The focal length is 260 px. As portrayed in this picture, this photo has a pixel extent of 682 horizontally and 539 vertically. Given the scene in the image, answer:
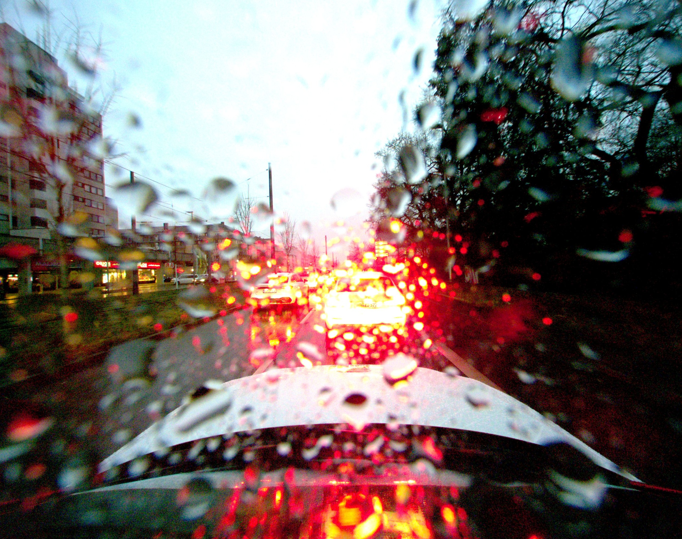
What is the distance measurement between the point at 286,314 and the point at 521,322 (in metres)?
7.53

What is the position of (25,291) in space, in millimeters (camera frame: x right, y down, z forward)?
(-37981, 2779, 30254)

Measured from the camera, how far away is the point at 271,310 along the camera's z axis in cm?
969

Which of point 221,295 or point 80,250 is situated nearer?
point 221,295

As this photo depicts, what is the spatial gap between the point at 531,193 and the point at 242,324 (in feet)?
34.9

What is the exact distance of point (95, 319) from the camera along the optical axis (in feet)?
27.2

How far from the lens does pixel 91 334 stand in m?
5.73

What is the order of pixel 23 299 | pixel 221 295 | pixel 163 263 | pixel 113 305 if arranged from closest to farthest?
pixel 113 305 < pixel 221 295 < pixel 23 299 < pixel 163 263

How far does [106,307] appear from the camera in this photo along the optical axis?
11612 millimetres

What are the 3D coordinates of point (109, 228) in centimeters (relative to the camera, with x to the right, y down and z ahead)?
(-5707, -936, 6172)

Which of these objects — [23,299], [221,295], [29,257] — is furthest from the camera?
[29,257]

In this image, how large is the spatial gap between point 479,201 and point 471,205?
351mm

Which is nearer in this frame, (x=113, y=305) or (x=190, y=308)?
(x=190, y=308)

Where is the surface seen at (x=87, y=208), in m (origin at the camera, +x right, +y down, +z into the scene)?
(-49.54, -11.18, 48.89)

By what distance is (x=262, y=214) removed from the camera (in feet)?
50.3

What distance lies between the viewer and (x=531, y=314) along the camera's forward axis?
6.41 meters

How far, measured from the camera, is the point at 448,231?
15071mm

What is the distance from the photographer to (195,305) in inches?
453

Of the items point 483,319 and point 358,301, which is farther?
point 483,319

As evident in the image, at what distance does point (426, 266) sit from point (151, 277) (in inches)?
2404

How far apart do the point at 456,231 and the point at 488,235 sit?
5.69m

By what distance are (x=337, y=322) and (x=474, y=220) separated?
692cm

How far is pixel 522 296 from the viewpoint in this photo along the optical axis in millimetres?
6742
